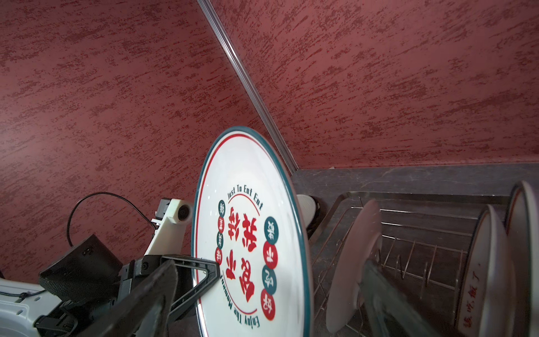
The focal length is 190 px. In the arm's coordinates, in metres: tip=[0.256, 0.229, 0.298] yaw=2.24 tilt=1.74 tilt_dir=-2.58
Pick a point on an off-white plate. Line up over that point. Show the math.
Off-white plate: pixel (353, 263)
Going straight down, the gripper lands at: (292, 313)
Gap right in the image ≈ 0.044 m
Gap up in the image ≈ 0.104 m
Image right, in the arm's axes = (cos(yaw), sin(yaw)) = (cos(2.24), sin(2.24)) = (-0.620, 0.784)
Image up, in the arm's axes = (-sin(yaw), cos(yaw)) = (-0.784, -0.620)
Move = gap right * image right + gap up * image up = 0.044 * (-0.620, 0.784) + 0.104 * (-0.784, -0.620) = (-0.109, -0.030) m
New position = tip + move = (0.256, 0.229) + (-0.109, -0.030) = (0.147, 0.199) m
Distance to move = sqrt((-0.109)^2 + (-0.030)^2) = 0.113 m
Lined up already (within 0.02 m)? 0.113 >= 0.02, so no
